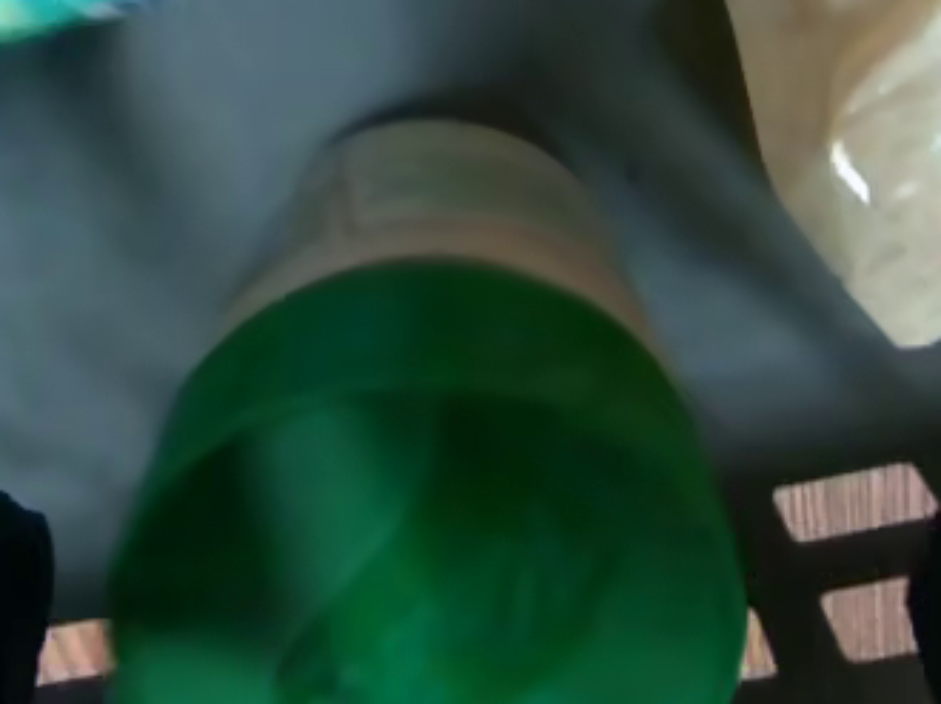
In your own frame, how far and which ways do you need to move to touch the bottle near (426, 537), in millimeters? Positive means right and down and forward.
-3, -13, -11
